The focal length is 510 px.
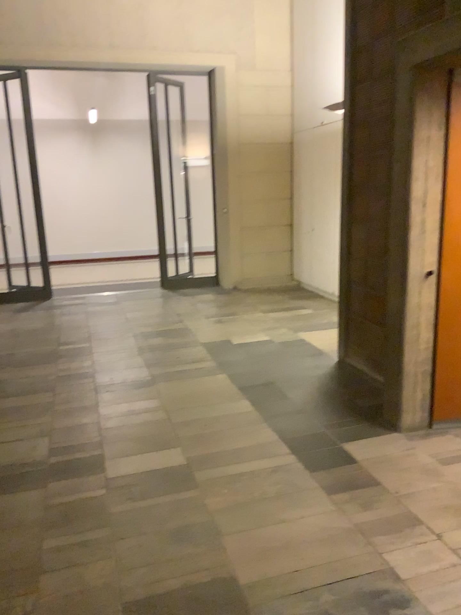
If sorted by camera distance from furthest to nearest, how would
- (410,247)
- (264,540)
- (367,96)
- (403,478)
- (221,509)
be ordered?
(367,96), (410,247), (403,478), (221,509), (264,540)

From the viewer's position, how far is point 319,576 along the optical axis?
2000mm

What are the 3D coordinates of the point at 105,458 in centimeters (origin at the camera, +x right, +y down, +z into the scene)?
(-71, 91, 292)

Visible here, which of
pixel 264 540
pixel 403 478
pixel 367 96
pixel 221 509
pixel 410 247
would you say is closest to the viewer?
pixel 264 540

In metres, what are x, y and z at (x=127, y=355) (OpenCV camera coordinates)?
(-0.93, 0.50, 4.66)

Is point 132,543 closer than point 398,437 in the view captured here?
Yes

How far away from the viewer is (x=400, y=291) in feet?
9.73

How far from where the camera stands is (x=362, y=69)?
3.70 metres

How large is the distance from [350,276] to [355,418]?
1.24 meters

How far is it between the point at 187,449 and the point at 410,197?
1.94 m

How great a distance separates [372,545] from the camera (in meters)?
2.15

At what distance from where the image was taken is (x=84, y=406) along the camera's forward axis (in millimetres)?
3637

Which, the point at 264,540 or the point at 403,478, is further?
the point at 403,478

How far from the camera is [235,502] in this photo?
2.48 metres

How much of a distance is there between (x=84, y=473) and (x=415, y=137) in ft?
8.48

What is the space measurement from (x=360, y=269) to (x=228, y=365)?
1.36 m

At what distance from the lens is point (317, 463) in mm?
2809

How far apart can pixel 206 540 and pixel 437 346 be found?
1824 mm

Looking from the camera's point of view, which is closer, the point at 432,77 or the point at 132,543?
the point at 132,543

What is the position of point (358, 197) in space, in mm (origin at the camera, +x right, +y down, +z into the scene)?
(983, -795, 3910)

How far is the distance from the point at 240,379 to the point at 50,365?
1.69 metres

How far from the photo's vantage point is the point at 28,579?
203cm

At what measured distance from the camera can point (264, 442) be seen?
3070mm
